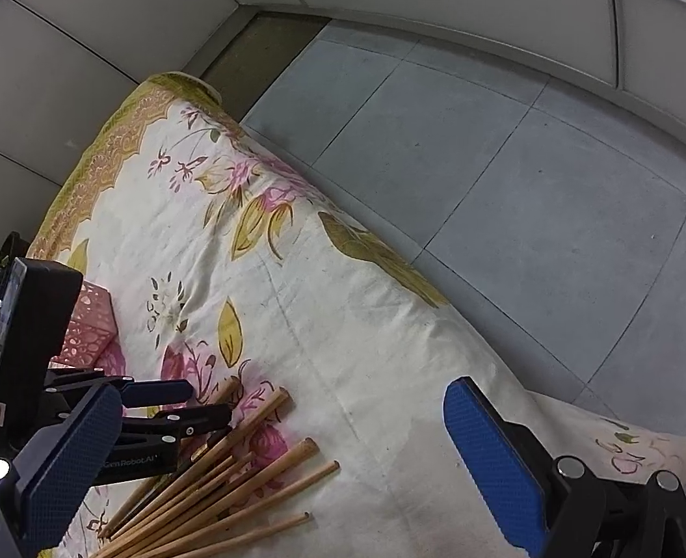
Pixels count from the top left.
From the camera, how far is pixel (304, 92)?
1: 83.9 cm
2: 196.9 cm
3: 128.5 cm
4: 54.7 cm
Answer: 1
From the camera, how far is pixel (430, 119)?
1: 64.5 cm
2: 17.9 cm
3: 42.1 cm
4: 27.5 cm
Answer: 1
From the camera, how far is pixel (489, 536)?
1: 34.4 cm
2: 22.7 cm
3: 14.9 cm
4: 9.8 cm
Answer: 3
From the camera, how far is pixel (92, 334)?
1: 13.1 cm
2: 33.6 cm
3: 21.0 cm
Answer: 2
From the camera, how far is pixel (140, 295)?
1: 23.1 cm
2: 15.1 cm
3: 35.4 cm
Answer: 3
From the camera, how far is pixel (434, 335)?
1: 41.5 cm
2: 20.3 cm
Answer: 2
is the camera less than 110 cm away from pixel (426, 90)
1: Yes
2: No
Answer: 1
